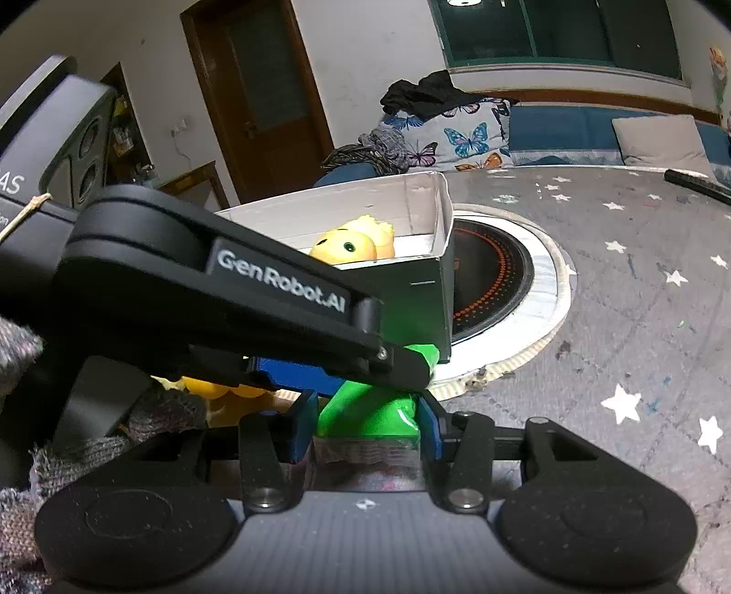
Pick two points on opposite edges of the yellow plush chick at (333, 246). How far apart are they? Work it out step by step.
True span: about 3.6 cm
Endpoints: (311, 249), (373, 242)
Apparent span = sqrt((373 - 311)^2 + (249 - 242)^2) = 62 px
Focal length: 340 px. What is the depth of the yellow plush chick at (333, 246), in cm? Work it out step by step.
Distance = focal length * true span / apparent span = 340 * 3.6 / 62 = 19.7 cm
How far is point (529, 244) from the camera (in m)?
0.290
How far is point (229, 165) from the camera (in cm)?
216.9
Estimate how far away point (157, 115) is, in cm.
199.3
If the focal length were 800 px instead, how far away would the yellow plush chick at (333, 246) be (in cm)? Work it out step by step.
Distance = focal length * true span / apparent span = 800 * 3.6 / 62 = 46.5 cm
